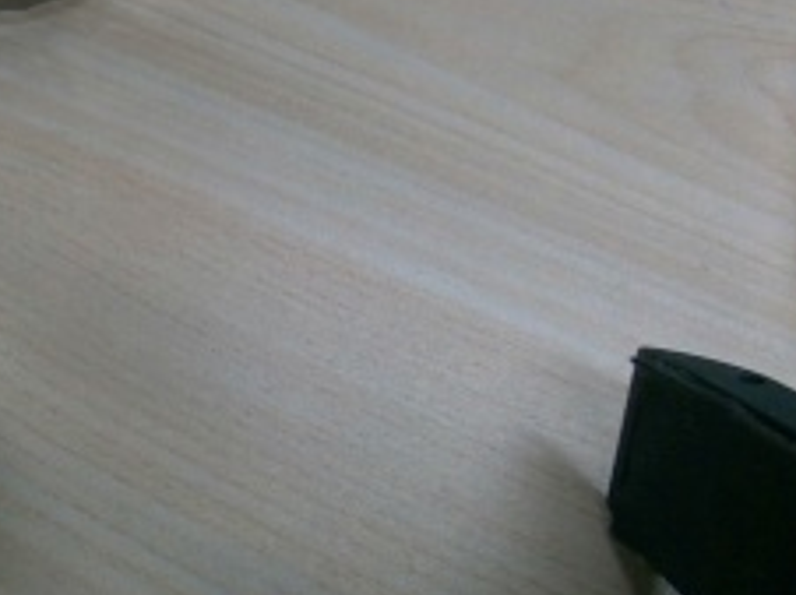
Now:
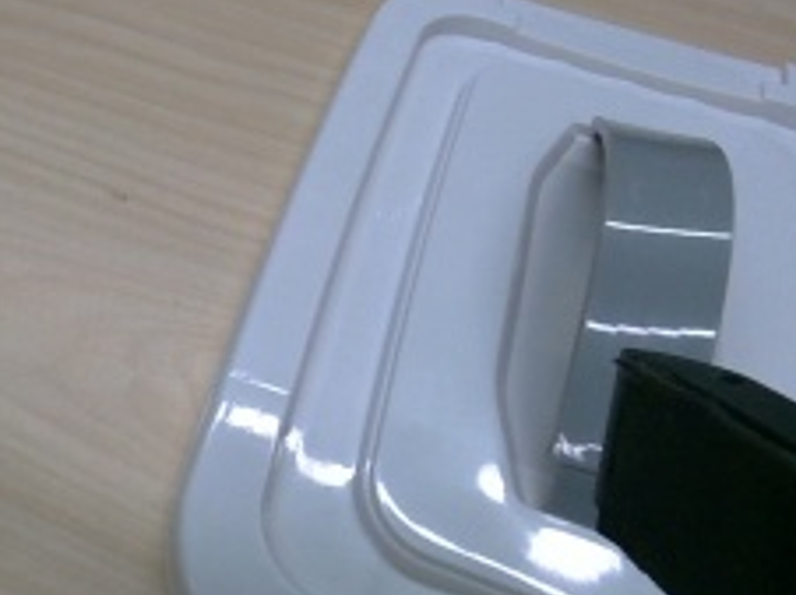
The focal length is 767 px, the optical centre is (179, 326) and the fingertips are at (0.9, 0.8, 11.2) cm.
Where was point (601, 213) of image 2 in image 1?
out of view
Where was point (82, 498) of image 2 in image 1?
[667, 231]
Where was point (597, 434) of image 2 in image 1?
out of view
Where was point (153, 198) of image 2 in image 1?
out of view
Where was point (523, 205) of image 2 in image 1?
out of view
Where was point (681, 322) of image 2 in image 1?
out of view
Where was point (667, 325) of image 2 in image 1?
out of view
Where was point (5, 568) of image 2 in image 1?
[581, 314]
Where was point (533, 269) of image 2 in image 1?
out of view
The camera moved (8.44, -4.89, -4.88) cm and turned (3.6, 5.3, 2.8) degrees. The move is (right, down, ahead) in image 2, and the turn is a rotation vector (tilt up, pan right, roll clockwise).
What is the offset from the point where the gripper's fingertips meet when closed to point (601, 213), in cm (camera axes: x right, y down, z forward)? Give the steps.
Same point in image 1: out of view, so can't triangulate
Depth ≈ 16.3 cm
Right of the camera = (x - centre x) · depth / focal length = (601 - 179) · 16.3 / 767 = 9.0 cm
Down from the camera = (y - centre y) · depth / focal length = (213 - 326) · 16.3 / 767 = -2.4 cm
Offset = (right, down, depth) - fingertips = (9.0, -2.4, 16.3) - (0.9, 0.8, 11.2) = (8.1, -3.2, 5.1) cm
Between the fingers? no
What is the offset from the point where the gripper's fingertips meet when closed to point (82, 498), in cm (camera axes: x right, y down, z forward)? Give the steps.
Same point in image 1: (667, 231)
Lens distortion: small
Without the rotation = (667, 231) rotated by (-3.6, -5.3, -2.8) degrees = (566, 263)
Parallax in x = 566 - 82 = 484 px
Pixels from centre = 566 - 179 = 387 px
Depth = (focal length · move right - pixels from centre · move ahead) / parallax = (767 · 8.44 - 387 · (-4.88)) / 484 = (6473.48 - (-1888.56)) / 484 = 8362.04 / 484 = 17.3 cm
Right of the camera = (x - centre x) · depth / focal length = (82 - 179) · 17.3 / 767 = -2.2 cm
Down from the camera = (y - centre y) · depth / focal length = (498 - 326) · 17.3 / 767 = 3.9 cm
Offset = (right, down, depth) - fingertips = (-2.2, 3.9, 17.3) - (0.9, 0.8, 11.2) = (-3.1, 3.1, 6.1) cm
Between the fingers? no
